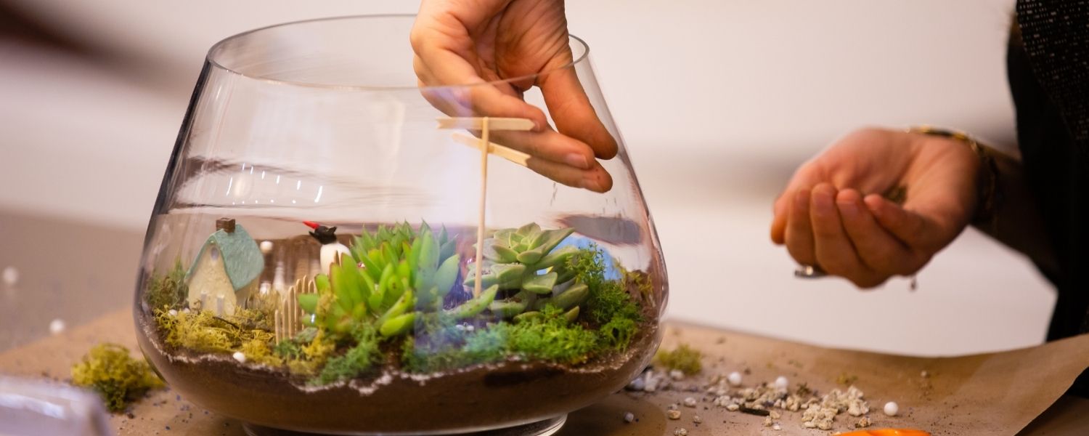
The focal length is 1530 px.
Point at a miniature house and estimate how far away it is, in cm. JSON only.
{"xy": [224, 269], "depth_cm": 71.7}
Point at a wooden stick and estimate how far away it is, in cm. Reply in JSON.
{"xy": [483, 202], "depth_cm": 70.1}
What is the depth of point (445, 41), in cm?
76.1
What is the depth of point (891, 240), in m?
0.943
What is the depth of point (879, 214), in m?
0.917
